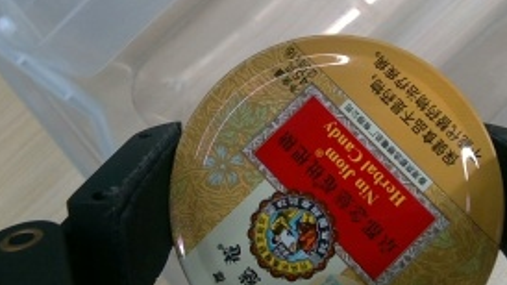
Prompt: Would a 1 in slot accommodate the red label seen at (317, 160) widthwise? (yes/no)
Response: yes

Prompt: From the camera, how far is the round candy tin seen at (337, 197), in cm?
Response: The depth is 7.9 cm.

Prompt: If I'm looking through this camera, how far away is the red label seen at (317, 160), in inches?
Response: I'd say 3.1 in.

